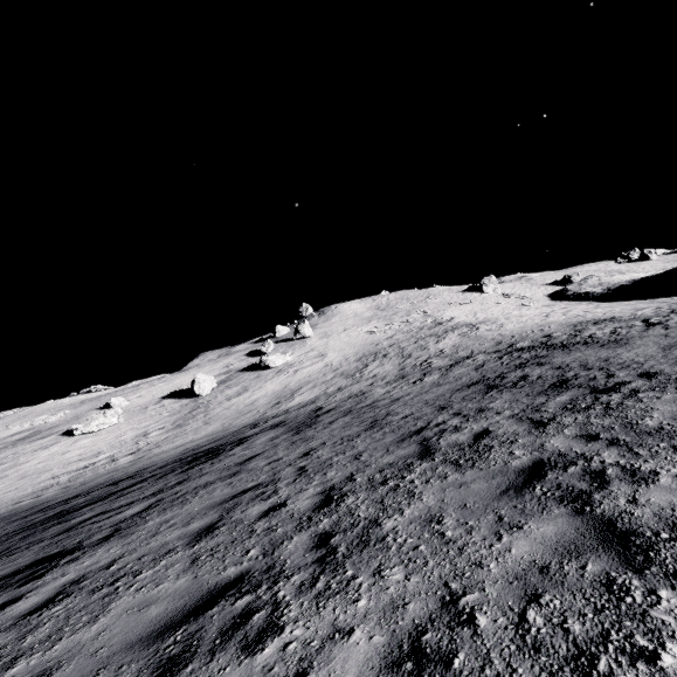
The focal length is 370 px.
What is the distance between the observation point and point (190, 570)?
5048mm

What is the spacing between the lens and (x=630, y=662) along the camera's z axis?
2125 millimetres

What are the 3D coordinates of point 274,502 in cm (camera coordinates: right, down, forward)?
(-116, 298, 688)

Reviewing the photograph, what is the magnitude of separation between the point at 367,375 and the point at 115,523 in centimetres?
2012

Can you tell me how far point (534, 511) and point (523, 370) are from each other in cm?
1055

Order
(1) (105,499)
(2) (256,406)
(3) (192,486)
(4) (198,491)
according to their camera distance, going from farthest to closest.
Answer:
(2) (256,406) → (1) (105,499) → (3) (192,486) → (4) (198,491)

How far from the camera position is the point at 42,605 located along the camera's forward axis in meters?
5.33

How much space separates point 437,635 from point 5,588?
7696 millimetres

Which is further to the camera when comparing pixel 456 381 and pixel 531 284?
pixel 531 284

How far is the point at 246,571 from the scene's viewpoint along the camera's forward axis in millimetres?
4541

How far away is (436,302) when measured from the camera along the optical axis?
2471 inches

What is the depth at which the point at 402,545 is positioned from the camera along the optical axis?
4.08 metres

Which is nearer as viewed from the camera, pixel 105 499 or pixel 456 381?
pixel 105 499

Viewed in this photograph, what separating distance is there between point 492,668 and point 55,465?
107ft

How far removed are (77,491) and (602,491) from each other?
66.4 ft

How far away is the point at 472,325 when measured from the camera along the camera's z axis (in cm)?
3631

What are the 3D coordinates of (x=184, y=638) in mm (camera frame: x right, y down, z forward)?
(-1435, 2801, 3560)

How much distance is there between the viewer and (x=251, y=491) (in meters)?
8.04

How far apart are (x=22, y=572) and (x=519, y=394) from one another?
11308 mm

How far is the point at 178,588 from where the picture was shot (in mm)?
4613

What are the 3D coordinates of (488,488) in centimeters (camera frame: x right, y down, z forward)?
(193, 194, 486)

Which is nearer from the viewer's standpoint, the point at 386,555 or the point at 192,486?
the point at 386,555

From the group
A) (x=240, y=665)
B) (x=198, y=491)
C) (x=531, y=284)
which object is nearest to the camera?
(x=240, y=665)
